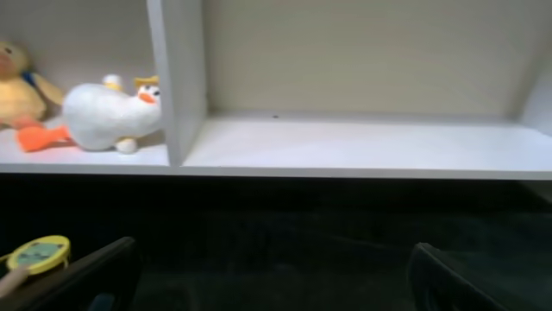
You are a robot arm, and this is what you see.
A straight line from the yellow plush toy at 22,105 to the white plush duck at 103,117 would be 0.150 m long.
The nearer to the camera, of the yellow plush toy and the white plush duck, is the white plush duck.
